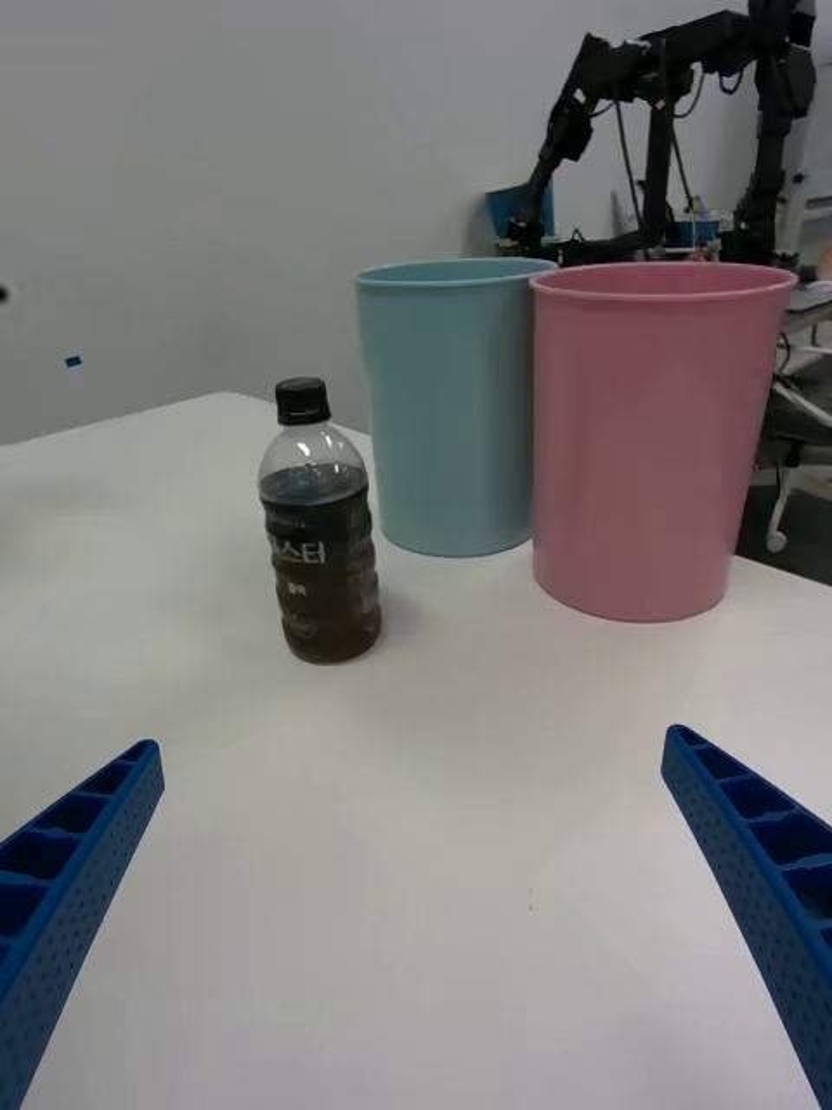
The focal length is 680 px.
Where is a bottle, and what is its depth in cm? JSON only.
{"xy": [319, 522], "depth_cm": 40.8}
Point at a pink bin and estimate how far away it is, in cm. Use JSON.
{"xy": [649, 413], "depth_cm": 40.9}
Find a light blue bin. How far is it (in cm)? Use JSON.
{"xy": [449, 372], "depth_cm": 50.2}
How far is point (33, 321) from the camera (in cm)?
134.3
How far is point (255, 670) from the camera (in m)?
0.460
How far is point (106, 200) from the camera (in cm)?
135.0
